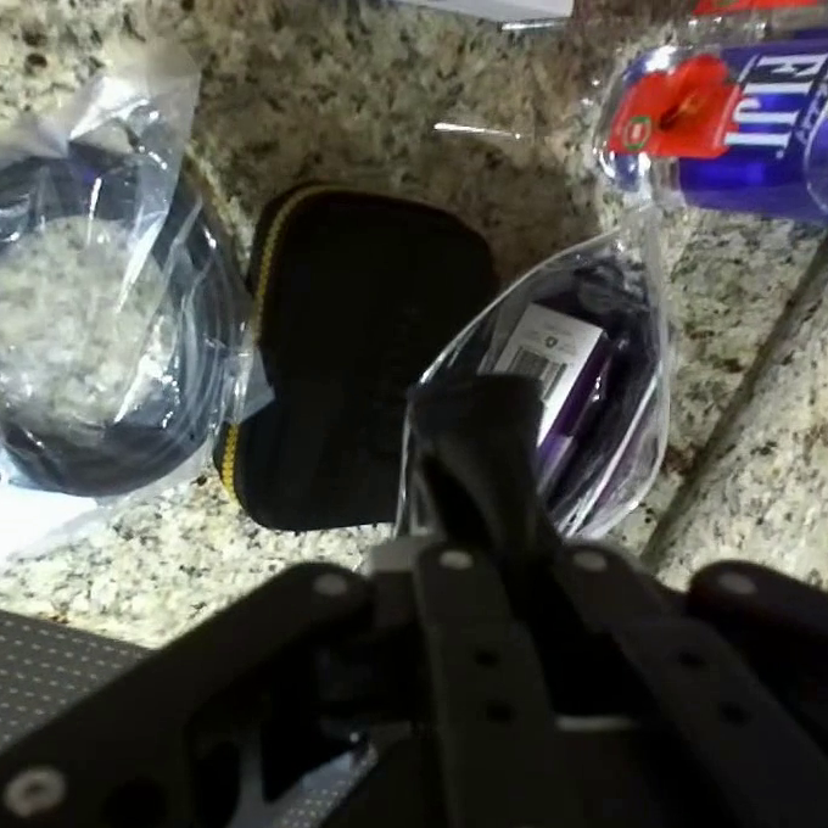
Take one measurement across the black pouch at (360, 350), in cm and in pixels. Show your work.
Real span ≈ 13.2 cm
Edges: (327, 527), (389, 198)
Span in pixels = √((389 - 327)² + (527 - 198)²) = 335 px
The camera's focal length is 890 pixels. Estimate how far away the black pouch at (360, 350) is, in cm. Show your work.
Depth = focal length · real span / span in pixels = 890 · 13.2 / 335 = 35.1 cm
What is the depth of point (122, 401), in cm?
34.9
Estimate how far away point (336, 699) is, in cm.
12.1
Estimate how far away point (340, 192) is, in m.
0.338
